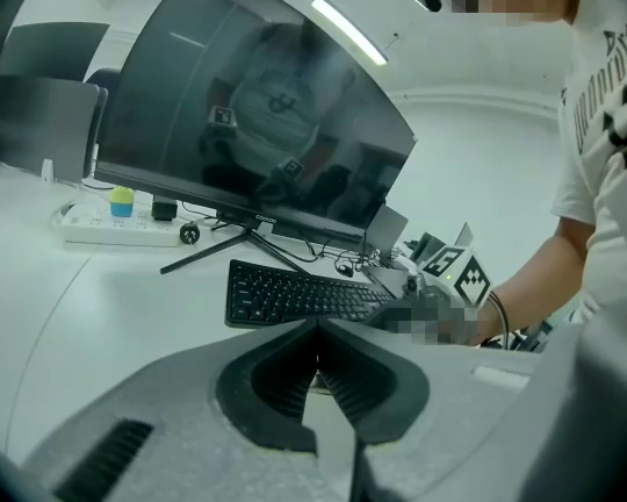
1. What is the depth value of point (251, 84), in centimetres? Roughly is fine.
19 centimetres
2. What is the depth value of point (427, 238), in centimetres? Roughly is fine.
108 centimetres
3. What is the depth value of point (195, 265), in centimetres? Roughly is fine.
28 centimetres
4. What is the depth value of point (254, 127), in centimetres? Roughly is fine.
23 centimetres
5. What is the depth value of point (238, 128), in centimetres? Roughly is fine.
22 centimetres
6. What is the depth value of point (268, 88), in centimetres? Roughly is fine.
20 centimetres
